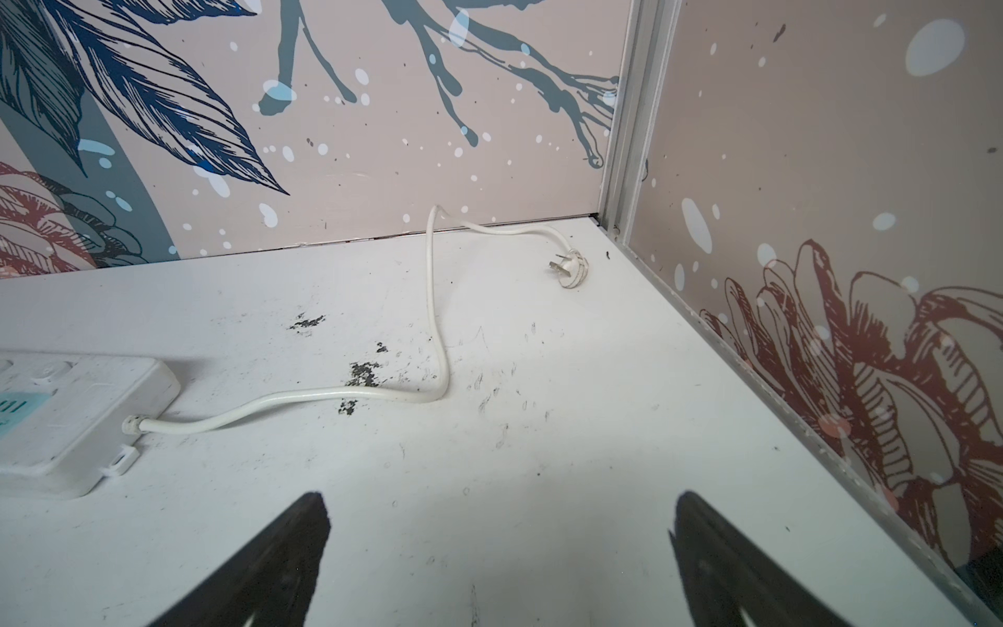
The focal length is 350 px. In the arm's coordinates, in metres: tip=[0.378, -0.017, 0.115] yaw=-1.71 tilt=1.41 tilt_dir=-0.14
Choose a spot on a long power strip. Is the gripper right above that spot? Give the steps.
Long power strip: pixel (85, 401)
Going straight down, the gripper lands: below the picture
Error right in the picture ~ -0.246 m
Error up in the picture ~ 0.095 m
Picture right, in the arm's axes = (cos(yaw), sin(yaw)) = (cos(-1.71), sin(-1.71)) = (-0.139, -0.990)
Picture up, in the arm's axes = (-sin(yaw), cos(yaw)) = (0.990, -0.139)
Move = error right * picture right + error up * picture up = -0.246 * (-0.139, -0.990) + 0.095 * (0.990, -0.139) = (0.128, 0.230) m
Target = tip + move = (0.378, -0.017) + (0.128, 0.230) = (0.506, 0.213) m
Distance to move = sqrt(0.128**2 + 0.230**2) = 0.263 m
Lined up (within 0.02 m)? 0.263 >= 0.02, so no
